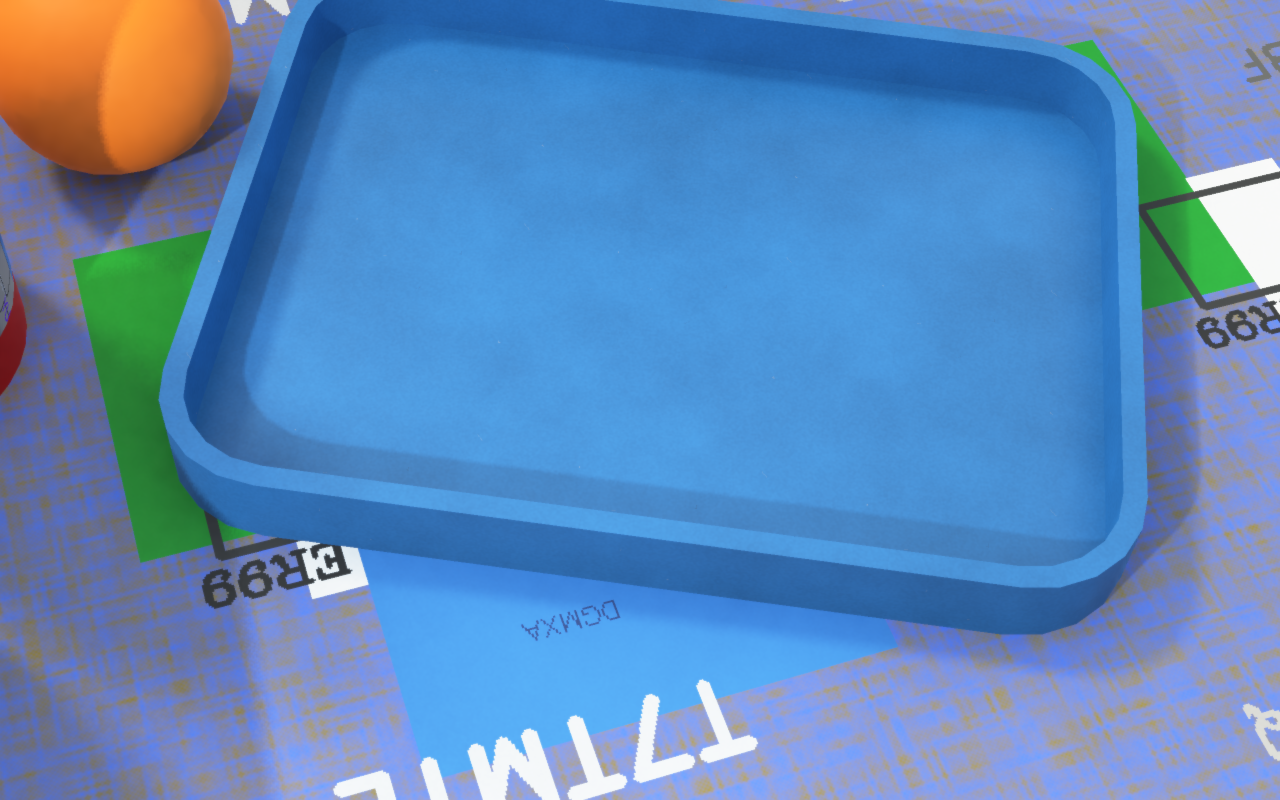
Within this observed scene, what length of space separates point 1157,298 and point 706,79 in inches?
5.19

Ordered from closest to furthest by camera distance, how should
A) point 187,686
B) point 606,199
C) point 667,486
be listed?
point 187,686 < point 667,486 < point 606,199

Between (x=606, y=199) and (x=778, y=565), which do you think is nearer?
(x=778, y=565)

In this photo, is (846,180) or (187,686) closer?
(187,686)

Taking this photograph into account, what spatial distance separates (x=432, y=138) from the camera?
1.672 ft

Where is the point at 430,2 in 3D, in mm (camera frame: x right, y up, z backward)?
(-56, 107, -528)

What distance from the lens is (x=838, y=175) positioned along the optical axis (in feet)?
1.667

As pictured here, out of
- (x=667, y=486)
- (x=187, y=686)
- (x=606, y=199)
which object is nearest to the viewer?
(x=187, y=686)

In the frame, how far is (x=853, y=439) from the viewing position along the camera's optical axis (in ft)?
1.501

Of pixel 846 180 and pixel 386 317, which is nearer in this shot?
pixel 386 317

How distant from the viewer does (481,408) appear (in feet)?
1.503

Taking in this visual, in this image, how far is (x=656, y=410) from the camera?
1.509 ft

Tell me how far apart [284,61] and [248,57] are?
3.3 centimetres

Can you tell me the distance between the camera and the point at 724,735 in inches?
16.27

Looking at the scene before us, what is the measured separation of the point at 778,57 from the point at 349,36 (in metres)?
0.116

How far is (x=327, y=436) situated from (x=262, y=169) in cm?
7.6

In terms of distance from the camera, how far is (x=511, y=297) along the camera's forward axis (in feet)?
1.571

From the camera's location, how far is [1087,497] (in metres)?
0.450

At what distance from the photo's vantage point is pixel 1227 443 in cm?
46.5

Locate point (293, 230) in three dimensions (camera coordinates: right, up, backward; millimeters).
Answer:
(-86, 42, -489)

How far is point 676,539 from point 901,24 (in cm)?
17.4

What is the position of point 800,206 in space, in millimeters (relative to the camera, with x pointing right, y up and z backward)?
(41, 49, -501)

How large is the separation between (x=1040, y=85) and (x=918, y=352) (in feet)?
0.312
